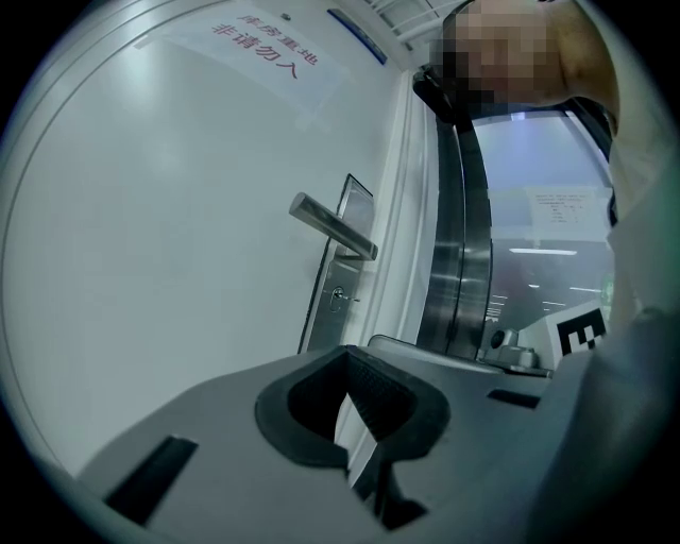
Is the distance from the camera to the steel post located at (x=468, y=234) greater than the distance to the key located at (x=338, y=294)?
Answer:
Yep
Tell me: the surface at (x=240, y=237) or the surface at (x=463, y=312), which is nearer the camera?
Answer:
The surface at (x=240, y=237)
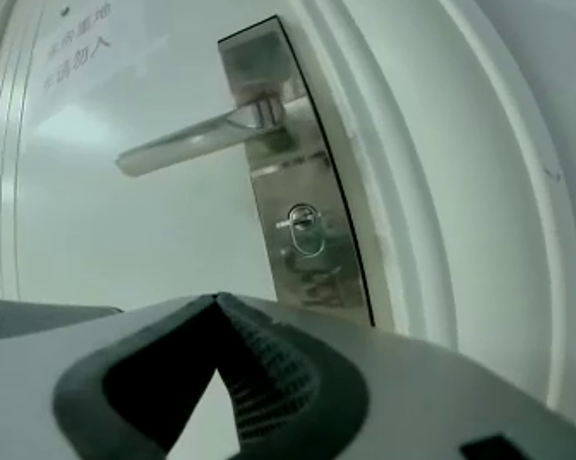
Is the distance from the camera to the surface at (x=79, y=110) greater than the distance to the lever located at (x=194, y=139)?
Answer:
Yep
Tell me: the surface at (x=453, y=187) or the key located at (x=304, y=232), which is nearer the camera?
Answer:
The surface at (x=453, y=187)
